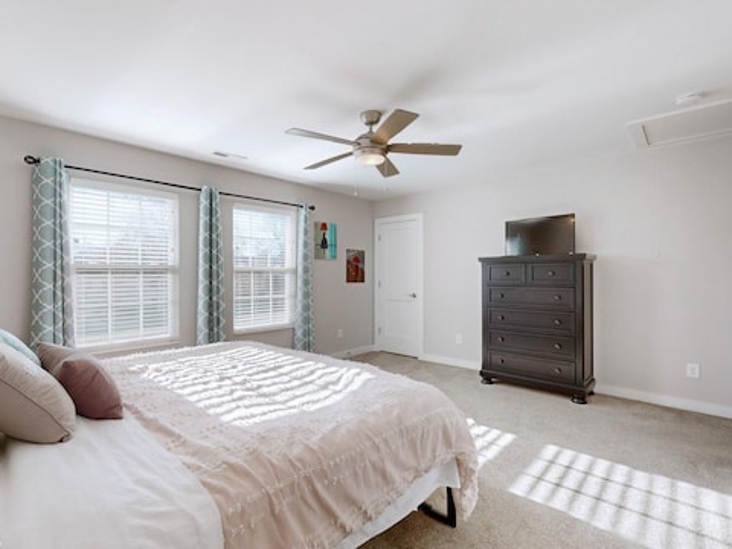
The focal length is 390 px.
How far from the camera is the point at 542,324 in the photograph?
13.5 ft

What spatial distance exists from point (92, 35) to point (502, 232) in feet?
14.1

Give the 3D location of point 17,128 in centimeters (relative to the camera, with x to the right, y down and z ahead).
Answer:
(-275, -115, 291)

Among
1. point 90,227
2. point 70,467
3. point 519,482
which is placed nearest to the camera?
point 70,467

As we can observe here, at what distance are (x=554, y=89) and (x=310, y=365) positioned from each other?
241 centimetres

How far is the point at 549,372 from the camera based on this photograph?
404 centimetres

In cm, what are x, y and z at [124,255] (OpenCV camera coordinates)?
(-228, -18, 353)

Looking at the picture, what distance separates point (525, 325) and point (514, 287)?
0.41 meters

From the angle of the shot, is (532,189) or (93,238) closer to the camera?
(93,238)

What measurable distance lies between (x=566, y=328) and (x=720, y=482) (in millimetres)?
1682

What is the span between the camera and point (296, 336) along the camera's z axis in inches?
193

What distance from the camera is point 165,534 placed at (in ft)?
2.97

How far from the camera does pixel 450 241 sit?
5.34 m

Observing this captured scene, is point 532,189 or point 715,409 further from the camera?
point 532,189

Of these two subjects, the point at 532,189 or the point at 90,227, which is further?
the point at 532,189

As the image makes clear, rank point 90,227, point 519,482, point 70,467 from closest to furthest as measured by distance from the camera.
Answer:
point 70,467
point 519,482
point 90,227

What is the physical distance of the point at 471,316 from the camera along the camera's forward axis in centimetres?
513

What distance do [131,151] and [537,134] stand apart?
3707 mm

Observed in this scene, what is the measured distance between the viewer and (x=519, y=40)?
2098 mm

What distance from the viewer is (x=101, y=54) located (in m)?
2.09

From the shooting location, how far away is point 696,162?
3690 mm

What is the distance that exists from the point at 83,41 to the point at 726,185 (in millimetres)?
4884

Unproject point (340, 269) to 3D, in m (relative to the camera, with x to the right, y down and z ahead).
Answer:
(-0.39, -0.08, 5.66)
